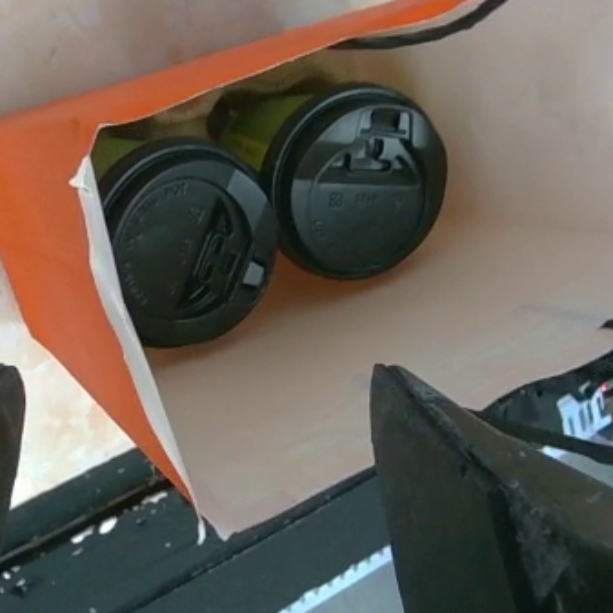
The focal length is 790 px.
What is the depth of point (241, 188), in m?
0.324
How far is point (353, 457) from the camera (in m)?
0.215
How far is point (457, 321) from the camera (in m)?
0.295
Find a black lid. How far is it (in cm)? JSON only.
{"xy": [184, 200], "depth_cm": 31.4}
